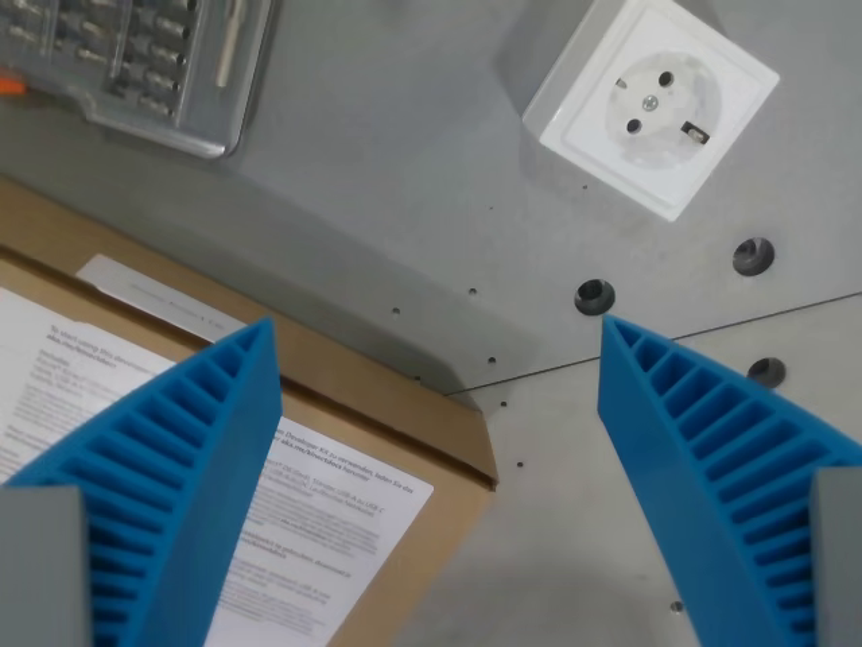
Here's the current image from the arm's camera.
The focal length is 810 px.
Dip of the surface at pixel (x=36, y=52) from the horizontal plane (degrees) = 11
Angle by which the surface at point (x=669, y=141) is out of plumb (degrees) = 36
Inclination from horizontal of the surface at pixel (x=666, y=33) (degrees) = 2
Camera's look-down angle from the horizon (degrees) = 64
